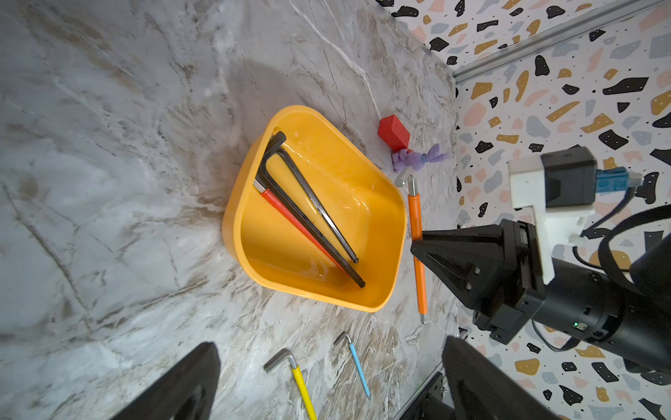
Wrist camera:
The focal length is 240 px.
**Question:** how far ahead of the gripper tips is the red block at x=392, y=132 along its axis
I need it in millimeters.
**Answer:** 347

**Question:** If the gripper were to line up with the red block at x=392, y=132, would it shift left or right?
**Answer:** right

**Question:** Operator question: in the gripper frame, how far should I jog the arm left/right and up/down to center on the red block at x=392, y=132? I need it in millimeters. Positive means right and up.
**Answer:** 101, 31

